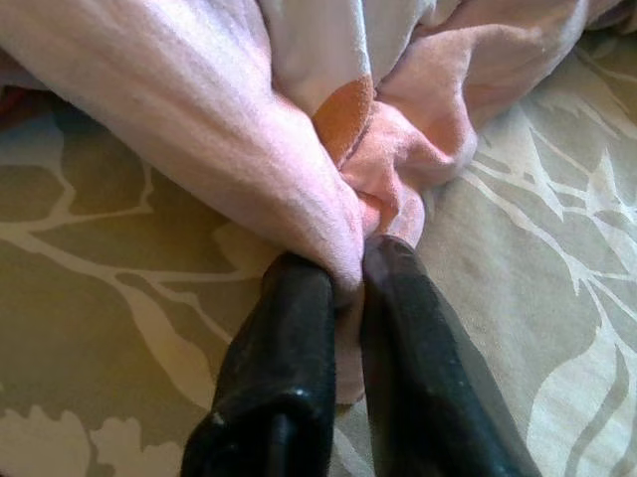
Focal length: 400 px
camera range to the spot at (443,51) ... 4.1 in
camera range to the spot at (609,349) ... 5.0 in
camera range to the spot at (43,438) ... 3.8 in
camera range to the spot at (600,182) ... 5.8 in
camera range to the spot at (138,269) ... 4.0 in
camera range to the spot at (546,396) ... 4.6 in
